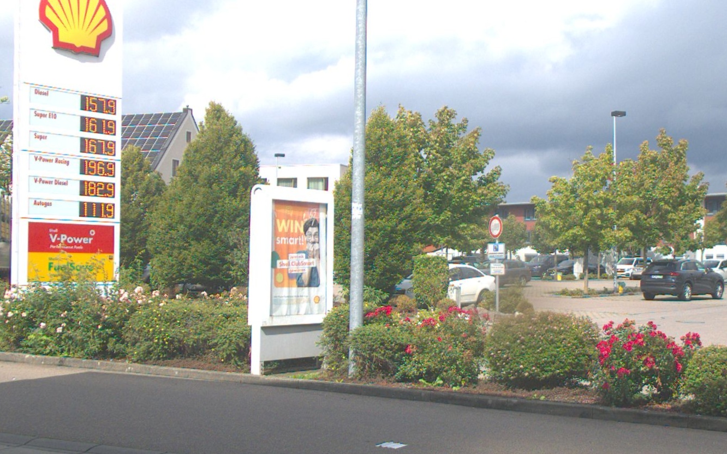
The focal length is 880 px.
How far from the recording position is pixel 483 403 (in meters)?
9.77

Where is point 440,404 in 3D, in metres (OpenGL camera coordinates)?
(0.88, -1.94, -10.00)

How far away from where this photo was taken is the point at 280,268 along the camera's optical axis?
13.2m

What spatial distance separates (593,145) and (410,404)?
3034 centimetres

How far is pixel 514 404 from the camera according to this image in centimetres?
963

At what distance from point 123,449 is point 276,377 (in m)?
4.01

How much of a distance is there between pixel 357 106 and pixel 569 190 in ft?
91.0

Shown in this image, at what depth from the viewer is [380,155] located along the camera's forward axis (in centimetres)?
2712

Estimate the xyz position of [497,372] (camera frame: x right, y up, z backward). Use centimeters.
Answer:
(161, -167, -1047)

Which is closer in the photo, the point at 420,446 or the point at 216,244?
the point at 420,446

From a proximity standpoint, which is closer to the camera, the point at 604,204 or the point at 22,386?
the point at 22,386

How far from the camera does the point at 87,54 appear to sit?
17.9 meters

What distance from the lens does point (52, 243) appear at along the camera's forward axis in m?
17.4

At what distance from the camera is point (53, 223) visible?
1738 cm

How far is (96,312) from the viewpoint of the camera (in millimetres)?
14239

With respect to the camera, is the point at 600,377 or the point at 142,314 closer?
the point at 600,377

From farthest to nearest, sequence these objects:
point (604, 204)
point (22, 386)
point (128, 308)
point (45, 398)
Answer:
point (604, 204) → point (128, 308) → point (22, 386) → point (45, 398)

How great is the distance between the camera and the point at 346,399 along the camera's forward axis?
10.4 m

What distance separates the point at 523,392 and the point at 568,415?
1048mm

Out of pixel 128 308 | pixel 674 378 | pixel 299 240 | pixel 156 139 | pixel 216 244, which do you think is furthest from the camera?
pixel 156 139

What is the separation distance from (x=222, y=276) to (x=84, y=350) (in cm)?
1825

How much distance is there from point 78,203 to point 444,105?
705 inches

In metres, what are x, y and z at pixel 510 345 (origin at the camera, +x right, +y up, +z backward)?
(1.73, -1.33, -10.24)
